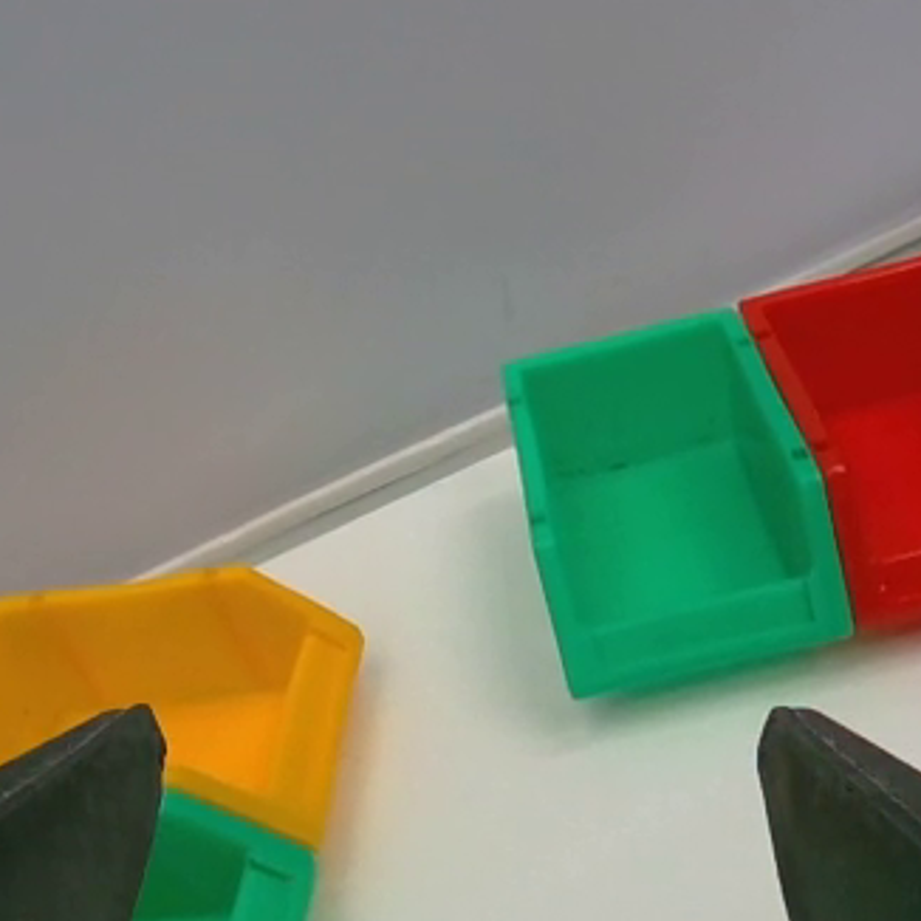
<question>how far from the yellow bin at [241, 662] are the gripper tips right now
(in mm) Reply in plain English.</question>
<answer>Straight-line range from the fingertips to the yellow bin at [241, 662]: 396mm.</answer>
